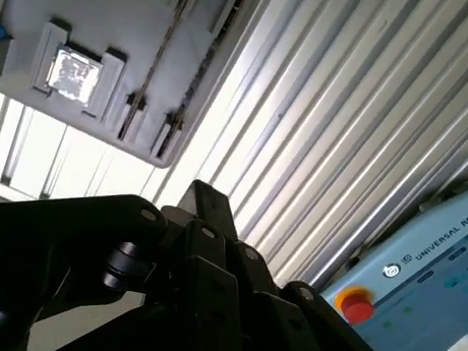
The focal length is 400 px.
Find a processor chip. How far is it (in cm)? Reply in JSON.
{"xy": [73, 78], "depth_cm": 32.1}
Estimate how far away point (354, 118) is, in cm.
35.3
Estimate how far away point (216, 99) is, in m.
0.346
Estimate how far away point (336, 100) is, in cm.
34.5
